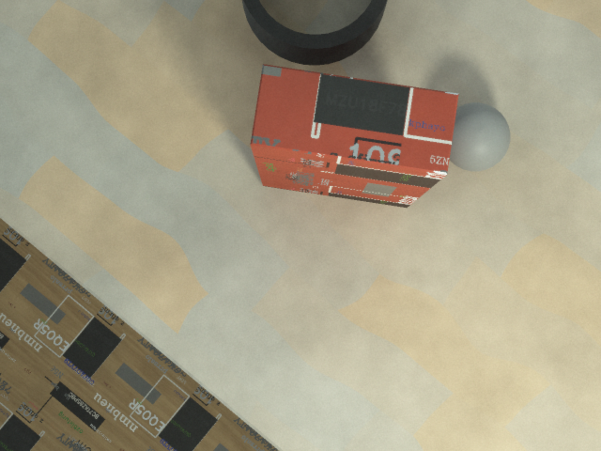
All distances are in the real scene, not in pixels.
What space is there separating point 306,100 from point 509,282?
246mm

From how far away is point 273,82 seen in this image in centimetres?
51.9

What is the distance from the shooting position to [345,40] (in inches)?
26.21

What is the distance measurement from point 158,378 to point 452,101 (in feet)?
3.446

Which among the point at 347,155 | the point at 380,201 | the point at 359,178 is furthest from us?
the point at 380,201

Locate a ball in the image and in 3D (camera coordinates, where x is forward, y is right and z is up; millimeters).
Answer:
(479, 137), at (668, 108, 53)

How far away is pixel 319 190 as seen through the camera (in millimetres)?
679

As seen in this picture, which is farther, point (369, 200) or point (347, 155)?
point (369, 200)

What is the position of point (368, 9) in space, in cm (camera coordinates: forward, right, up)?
(66.7, 4.1, 13.0)

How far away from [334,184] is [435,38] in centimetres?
14.4

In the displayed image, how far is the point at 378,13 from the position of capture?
2.188ft

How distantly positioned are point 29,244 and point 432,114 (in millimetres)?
1086

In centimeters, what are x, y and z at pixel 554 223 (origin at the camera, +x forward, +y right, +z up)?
(70.7, 16.2, 0.2)

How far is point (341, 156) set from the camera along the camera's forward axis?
0.516 meters

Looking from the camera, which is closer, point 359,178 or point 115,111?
point 359,178

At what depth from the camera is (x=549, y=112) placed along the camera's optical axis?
0.712 metres

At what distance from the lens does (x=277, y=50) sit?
69.8cm

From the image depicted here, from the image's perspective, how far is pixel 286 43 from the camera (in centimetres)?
66.7
